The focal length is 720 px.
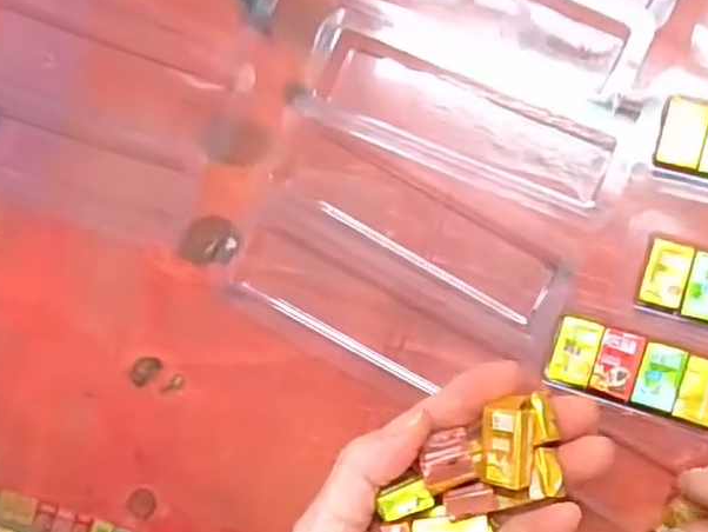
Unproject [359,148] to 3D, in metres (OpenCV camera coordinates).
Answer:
(0.005, -0.047, 0.317)

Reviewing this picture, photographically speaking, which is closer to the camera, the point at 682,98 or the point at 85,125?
the point at 682,98

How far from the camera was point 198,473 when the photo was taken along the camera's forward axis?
0.32 meters

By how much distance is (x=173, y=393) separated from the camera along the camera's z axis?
0.33 m

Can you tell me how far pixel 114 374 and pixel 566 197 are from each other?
0.678ft

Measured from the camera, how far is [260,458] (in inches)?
12.11

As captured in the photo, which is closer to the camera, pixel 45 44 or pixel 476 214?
pixel 476 214

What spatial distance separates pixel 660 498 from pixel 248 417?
17.5 centimetres

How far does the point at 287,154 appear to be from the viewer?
1.059 ft

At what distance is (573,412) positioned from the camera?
223mm

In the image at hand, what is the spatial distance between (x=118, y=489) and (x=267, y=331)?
0.311ft

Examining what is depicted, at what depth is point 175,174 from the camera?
13.34 inches

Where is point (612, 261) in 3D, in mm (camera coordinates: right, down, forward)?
(102, -2, 272)

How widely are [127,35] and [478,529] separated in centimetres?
26.3

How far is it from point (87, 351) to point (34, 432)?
4.4 centimetres

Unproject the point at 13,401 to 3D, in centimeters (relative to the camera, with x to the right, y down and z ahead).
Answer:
(-14.6, 6.3, 34.6)

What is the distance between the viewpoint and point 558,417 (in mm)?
221

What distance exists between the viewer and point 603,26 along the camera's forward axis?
0.29 metres

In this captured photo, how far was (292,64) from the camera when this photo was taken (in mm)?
330

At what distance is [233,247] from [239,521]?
0.12m
